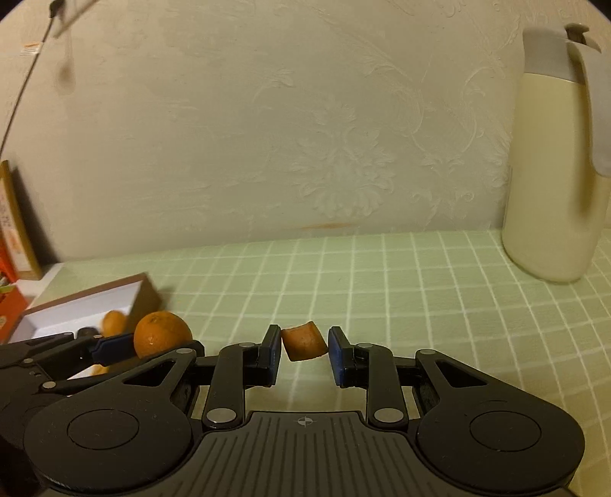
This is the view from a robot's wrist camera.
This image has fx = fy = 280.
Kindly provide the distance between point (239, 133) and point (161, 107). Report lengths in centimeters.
13.2 cm.
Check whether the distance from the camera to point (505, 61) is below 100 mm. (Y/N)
N.
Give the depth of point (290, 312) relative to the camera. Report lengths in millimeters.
289 mm.
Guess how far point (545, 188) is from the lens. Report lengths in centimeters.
19.4 cm.
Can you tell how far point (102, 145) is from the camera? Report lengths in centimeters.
37.4 cm.
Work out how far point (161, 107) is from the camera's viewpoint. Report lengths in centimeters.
33.0 cm.
